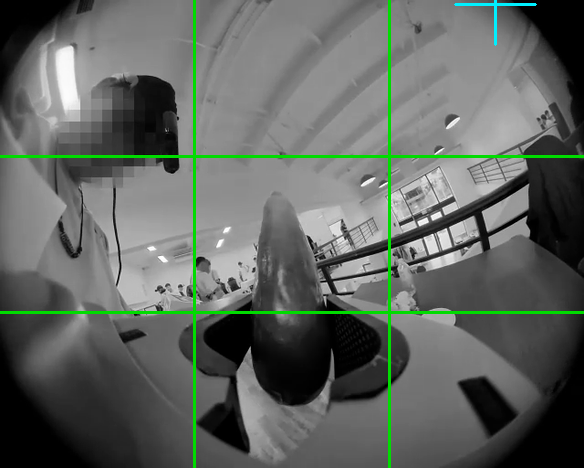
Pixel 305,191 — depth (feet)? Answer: 14.1
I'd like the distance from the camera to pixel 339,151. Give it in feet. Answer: 13.1
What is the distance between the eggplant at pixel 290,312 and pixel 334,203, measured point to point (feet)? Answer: 18.3
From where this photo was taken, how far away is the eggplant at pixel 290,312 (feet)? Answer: 0.2
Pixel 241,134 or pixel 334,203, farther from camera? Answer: pixel 334,203
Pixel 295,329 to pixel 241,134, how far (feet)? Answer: 10.3
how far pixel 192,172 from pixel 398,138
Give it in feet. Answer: 21.1
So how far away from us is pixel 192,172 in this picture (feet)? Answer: 7.6
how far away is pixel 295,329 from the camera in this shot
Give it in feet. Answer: 0.2
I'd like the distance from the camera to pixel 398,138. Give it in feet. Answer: 12.4
